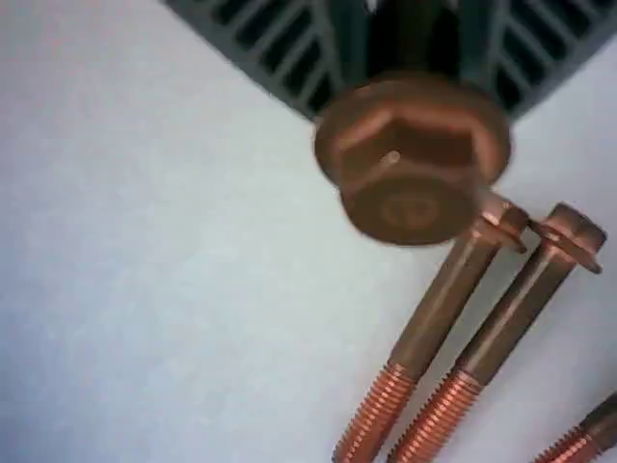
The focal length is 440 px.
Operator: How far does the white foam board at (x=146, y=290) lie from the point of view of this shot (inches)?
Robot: Roughly 9.3 in.
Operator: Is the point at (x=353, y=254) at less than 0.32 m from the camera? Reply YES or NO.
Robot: YES
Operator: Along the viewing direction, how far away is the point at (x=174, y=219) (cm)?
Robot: 23.4 cm or so.
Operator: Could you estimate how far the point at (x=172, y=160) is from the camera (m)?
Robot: Roughly 0.232 m.
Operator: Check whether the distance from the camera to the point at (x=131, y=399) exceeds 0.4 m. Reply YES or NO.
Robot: NO
